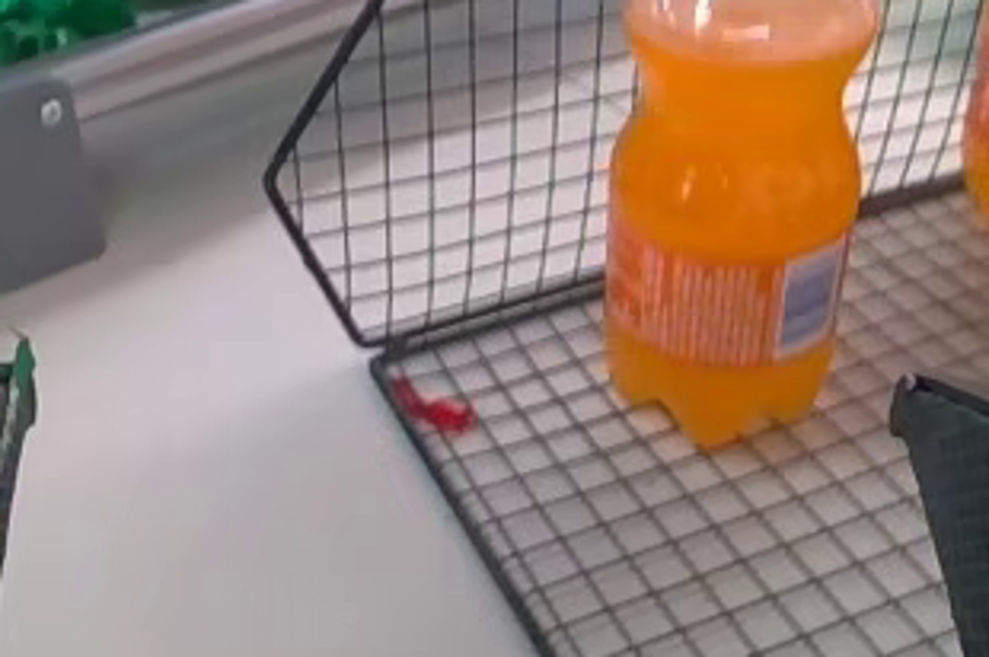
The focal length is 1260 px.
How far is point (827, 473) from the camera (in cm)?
32.9
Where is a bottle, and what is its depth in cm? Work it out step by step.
Position in the image: (754, 14)
Opposite edges: (631, 117), (850, 138)
Span in the image = √((850 - 631)² + (138 - 117)²) = 220 px
Actual span ≈ 5.1 cm
Distance from the camera = focal length × actual span / span in the image = 1260 × 5.1 / 220 = 29.2 cm
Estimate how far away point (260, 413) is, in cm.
37.1
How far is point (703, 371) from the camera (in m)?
0.325
